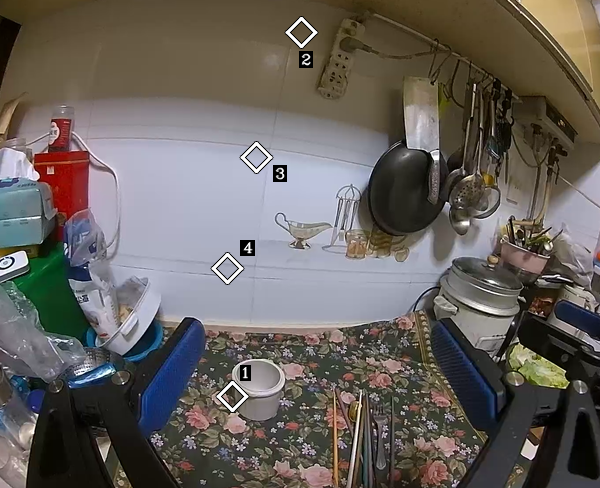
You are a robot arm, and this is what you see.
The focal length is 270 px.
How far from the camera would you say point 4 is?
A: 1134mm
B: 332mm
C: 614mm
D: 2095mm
C: 614mm
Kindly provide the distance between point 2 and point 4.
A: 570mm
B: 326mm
A: 570mm
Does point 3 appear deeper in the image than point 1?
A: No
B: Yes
B: Yes
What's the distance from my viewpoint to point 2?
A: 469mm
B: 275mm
A: 469mm
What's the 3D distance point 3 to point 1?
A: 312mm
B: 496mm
B: 496mm
